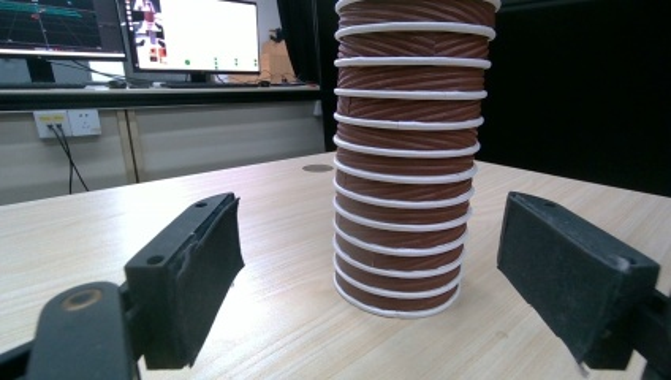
Which is at less depth: the spot at pixel (146,56) or the spot at pixel (393,138)? Reply in plain English.
Of the spot at pixel (146,56) and the spot at pixel (393,138), the shallower in depth is the spot at pixel (393,138).
I need the actual distance from the spot at pixel (312,146) to the spot at pixel (494,141), not the on-screen one. Use m. Reply in plain English.
The distance from the spot at pixel (312,146) to the spot at pixel (494,141) is 1.14 metres.
Based on this photo, what's the distance between the spot at pixel (146,56) and the spot at pixel (296,26)? Use m. Reply in plain English.
A straight line from the spot at pixel (146,56) to the spot at pixel (296,26) would be 0.70 metres long.
The spot at pixel (494,141) or the spot at pixel (312,146), which one's closer? Reply in plain English.
Of the spot at pixel (494,141) and the spot at pixel (312,146), the one nearer the lens is the spot at pixel (494,141).
What's the range from the camera to the spot at pixel (296,26)? Use m. Reply in plain English.
The range from the camera to the spot at pixel (296,26) is 1.65 metres.
please estimate depth for the spot at pixel (189,182)
Use m. Reply in plain English.
The camera depth at the spot at pixel (189,182) is 0.47 metres.
Work out how far the spot at pixel (223,35) is from the spot at pixel (189,182). Use m. Reply in plain English.
The distance from the spot at pixel (223,35) to the spot at pixel (189,182) is 1.46 metres.
